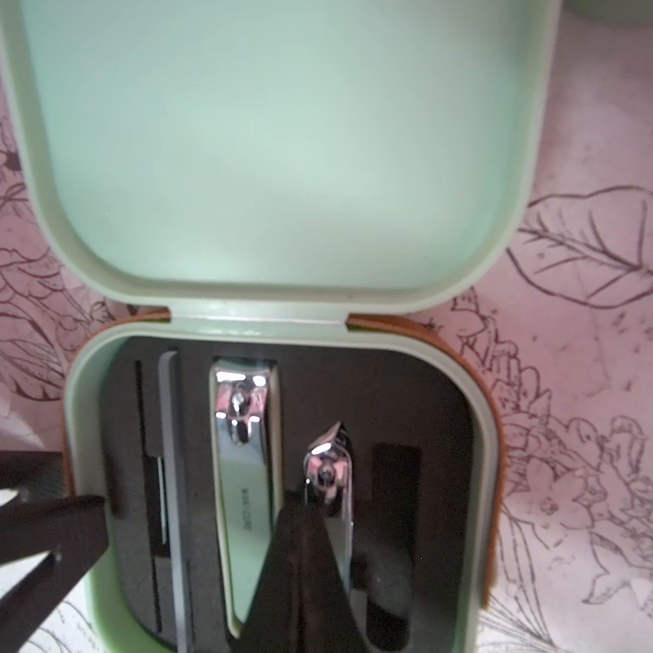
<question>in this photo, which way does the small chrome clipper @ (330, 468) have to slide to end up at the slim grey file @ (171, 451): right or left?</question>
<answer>Left.</answer>
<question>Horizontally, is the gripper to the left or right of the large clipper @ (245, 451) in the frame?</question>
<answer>Right.</answer>
